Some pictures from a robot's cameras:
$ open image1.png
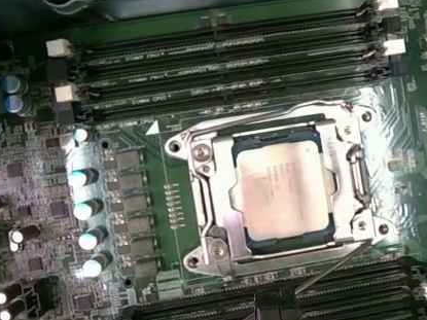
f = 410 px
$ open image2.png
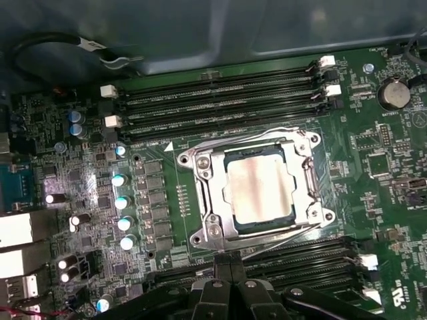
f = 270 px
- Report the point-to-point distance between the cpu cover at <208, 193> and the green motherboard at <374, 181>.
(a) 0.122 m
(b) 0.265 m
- a
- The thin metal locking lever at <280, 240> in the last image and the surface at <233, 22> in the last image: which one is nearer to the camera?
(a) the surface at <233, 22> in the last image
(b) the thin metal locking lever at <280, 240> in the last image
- a
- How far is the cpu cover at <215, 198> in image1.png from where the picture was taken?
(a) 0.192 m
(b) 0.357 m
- a
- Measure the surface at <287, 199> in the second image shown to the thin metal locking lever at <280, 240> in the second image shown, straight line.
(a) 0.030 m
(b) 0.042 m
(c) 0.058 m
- a
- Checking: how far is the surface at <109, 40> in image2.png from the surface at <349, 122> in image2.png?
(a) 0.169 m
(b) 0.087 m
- a
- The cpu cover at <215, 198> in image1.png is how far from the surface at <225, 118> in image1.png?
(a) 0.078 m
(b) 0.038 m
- b
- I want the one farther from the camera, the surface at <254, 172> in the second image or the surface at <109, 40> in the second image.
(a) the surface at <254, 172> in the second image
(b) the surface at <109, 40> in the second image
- a
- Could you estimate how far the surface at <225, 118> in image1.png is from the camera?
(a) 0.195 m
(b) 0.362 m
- a
